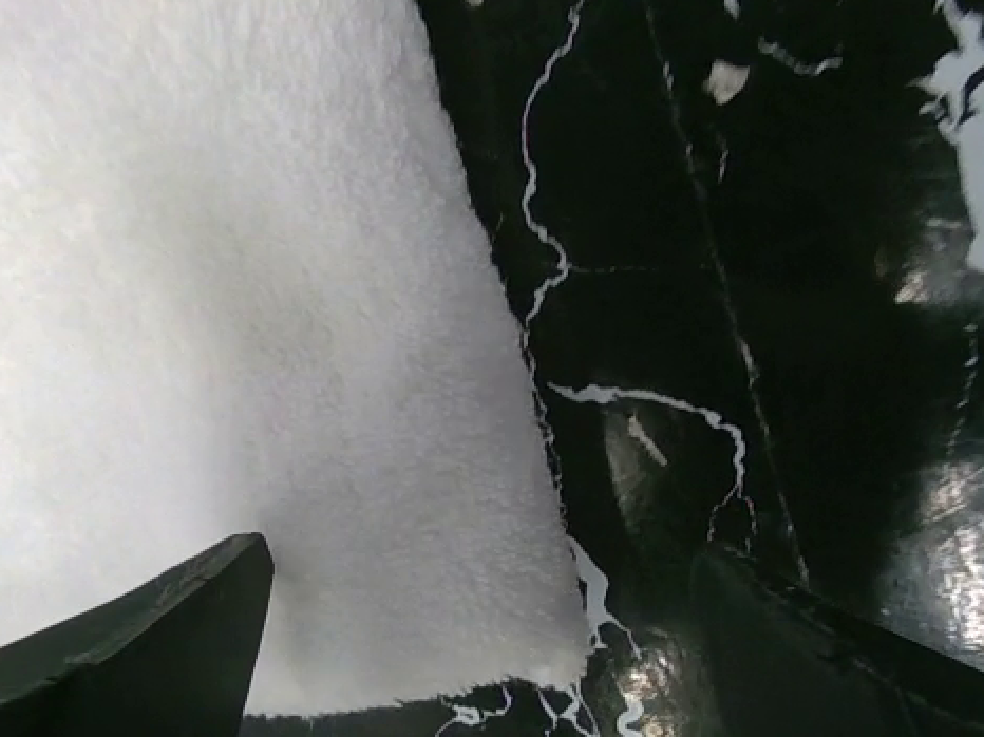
> Where is the white terry-cloth towel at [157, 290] left-right relative to the gripper fingers, and how far? [cm]
6 cm left
> What is the remaining forward travel for the fingers to reach the white terry-cloth towel? [cm]
~5 cm
